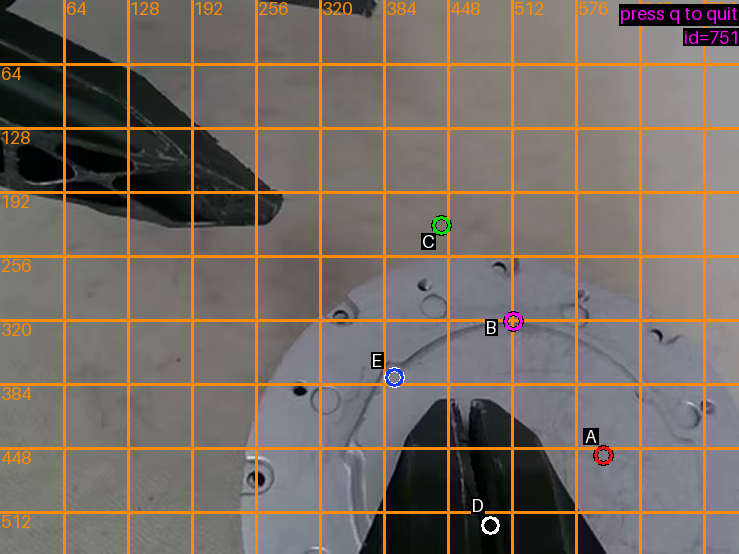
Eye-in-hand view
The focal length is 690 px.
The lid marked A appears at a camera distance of 10.6 cm.
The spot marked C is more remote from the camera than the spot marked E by 5.9 cm.
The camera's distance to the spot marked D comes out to 7.0 cm.
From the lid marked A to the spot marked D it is 4.4 cm.
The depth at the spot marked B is 11.9 cm.
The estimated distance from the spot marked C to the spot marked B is 5.6 cm.
